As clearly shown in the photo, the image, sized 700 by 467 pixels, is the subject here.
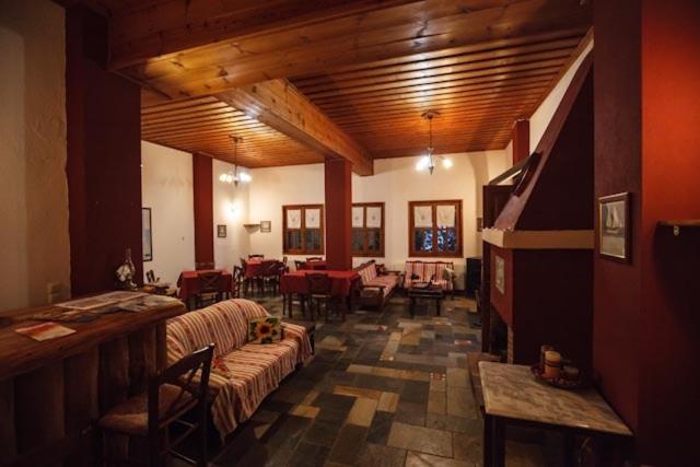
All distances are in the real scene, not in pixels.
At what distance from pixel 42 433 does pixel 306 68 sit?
104 inches

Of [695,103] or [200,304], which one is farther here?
[200,304]

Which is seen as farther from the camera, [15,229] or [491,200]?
[491,200]

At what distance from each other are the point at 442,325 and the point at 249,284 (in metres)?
5.21

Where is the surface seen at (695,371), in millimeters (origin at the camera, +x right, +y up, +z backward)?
(1446, -578, -1306)

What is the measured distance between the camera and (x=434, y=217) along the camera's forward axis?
7703 mm

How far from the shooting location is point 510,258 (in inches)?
95.9

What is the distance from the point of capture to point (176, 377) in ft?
5.43

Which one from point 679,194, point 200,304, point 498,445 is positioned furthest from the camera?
point 200,304

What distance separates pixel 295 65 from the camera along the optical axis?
7.66ft

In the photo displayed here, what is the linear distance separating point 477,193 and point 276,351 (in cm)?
608

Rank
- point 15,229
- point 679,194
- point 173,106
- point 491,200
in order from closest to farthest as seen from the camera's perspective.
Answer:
point 679,194 → point 15,229 → point 491,200 → point 173,106

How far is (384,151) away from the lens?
7.29 m

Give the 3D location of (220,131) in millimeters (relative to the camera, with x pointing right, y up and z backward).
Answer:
(-2333, 1831, -5609)

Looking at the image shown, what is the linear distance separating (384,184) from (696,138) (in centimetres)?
685

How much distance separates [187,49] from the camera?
2.10 m

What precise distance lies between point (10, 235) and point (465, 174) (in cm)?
747

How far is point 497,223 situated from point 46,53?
12.4 ft

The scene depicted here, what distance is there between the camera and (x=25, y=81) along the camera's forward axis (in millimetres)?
1976

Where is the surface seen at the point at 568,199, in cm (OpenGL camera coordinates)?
(158, 25, -226)

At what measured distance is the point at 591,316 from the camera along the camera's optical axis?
7.32ft

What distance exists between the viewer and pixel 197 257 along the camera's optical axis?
7359mm

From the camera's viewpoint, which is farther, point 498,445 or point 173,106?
point 173,106
